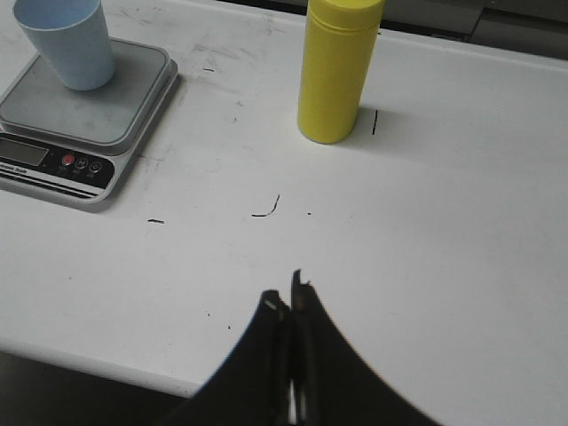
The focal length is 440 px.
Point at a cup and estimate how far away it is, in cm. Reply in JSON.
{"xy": [67, 31], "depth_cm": 38.0}
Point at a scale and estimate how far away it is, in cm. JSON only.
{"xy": [69, 142], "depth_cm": 43.2}
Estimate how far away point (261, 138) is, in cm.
48.0
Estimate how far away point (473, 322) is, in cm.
37.9
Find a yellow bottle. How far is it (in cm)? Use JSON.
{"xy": [342, 27], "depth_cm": 34.5}
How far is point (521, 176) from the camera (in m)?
0.464
